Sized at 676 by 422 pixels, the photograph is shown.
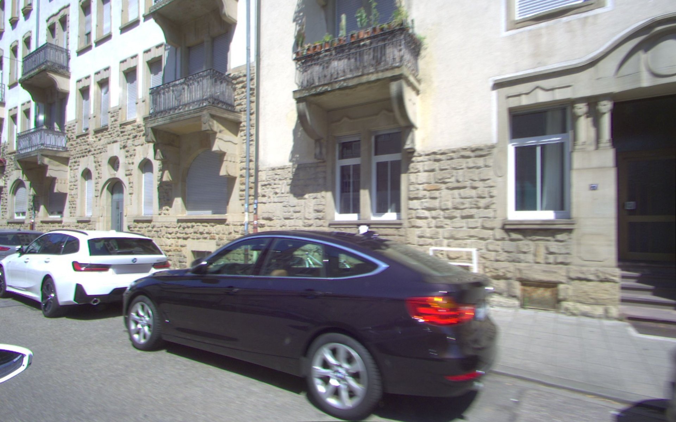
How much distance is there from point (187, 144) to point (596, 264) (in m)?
11.3

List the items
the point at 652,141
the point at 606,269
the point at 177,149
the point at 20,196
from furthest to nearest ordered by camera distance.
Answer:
the point at 20,196
the point at 177,149
the point at 652,141
the point at 606,269

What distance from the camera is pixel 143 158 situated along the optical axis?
12.7 m

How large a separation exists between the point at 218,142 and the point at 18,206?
1772cm

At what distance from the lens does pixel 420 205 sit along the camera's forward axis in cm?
734

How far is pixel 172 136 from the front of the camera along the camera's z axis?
1135 cm

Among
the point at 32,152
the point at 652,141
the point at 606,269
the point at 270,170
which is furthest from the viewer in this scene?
the point at 32,152

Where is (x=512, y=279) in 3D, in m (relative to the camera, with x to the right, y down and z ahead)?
(3.21, 1.09, 6.36)

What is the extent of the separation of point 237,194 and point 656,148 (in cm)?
993

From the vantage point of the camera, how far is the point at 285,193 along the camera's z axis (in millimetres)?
9221

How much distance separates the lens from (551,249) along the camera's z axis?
6083 millimetres

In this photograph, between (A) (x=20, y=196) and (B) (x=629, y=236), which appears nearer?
(B) (x=629, y=236)

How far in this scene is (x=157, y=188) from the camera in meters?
12.3

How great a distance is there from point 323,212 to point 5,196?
72.3 feet

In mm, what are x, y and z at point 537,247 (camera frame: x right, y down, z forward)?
(3584, 519, 6224)

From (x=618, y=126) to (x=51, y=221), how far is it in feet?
71.4

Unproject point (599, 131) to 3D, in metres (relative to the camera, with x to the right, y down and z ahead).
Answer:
(4.47, -1.42, 5.93)

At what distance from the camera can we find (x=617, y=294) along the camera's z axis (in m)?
5.59

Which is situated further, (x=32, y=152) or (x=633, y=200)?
(x=32, y=152)

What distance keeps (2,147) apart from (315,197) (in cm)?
2374

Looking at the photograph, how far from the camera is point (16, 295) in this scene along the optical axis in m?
7.57

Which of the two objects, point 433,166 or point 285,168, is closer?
point 433,166

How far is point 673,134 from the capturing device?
6.83 metres
